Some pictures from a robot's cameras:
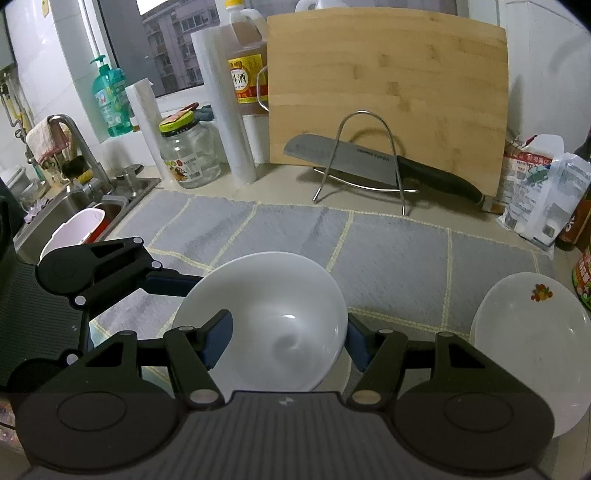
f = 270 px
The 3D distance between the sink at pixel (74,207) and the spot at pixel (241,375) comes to 1.055 m.
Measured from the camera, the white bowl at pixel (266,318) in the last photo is 0.179 m away.
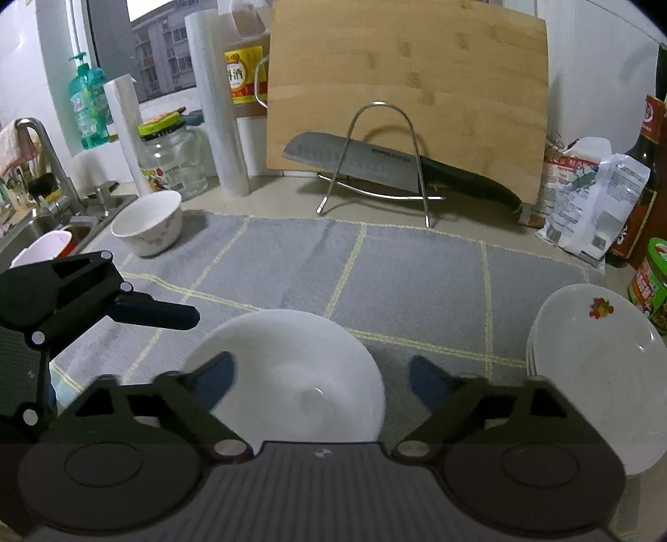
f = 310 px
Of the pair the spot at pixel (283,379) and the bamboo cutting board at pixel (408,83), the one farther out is the bamboo cutting board at pixel (408,83).
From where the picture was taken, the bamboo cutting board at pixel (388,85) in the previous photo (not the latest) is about 0.299 m away.
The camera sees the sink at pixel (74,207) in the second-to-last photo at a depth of 0.820 m.
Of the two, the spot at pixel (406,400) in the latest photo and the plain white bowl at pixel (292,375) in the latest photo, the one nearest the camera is the plain white bowl at pixel (292,375) in the latest photo.
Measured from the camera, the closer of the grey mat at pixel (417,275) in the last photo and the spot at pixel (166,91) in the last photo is the grey mat at pixel (417,275) in the last photo.
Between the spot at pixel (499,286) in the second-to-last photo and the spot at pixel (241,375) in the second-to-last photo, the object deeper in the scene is the spot at pixel (499,286) in the second-to-last photo.
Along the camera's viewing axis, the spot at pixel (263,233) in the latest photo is 0.379 m out.
